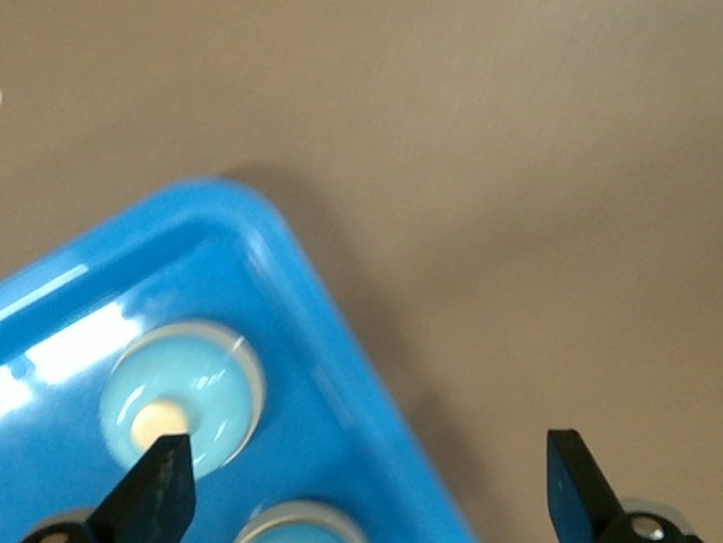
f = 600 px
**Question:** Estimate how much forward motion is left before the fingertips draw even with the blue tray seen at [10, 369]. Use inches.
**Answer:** 4 inches

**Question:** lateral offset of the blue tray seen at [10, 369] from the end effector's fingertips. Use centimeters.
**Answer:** Left: 16 centimeters

